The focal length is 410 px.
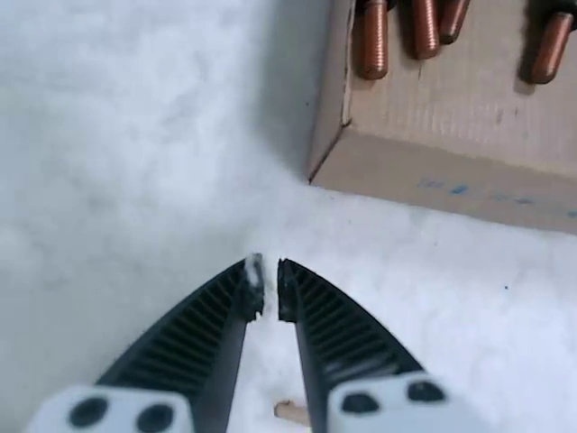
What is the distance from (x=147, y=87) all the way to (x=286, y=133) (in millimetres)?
58

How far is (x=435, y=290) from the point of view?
6.37 inches

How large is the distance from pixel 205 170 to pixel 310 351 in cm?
9.0

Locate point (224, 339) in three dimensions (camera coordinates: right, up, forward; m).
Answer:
(-0.018, -0.031, 0.101)

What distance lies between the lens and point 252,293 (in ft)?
0.393

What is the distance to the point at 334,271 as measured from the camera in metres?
0.157

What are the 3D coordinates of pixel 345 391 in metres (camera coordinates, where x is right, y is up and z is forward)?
(0.010, -0.034, 0.079)

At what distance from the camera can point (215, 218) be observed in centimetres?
15.5

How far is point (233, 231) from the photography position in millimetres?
155

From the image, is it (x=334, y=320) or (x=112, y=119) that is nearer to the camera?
(x=334, y=320)

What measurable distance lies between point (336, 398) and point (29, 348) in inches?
4.52

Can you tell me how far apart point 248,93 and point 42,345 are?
4.70 inches

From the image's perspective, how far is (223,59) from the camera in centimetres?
17.0

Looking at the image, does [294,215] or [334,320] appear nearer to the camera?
[334,320]

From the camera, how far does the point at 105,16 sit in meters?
0.167

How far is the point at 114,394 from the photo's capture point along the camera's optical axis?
77 mm
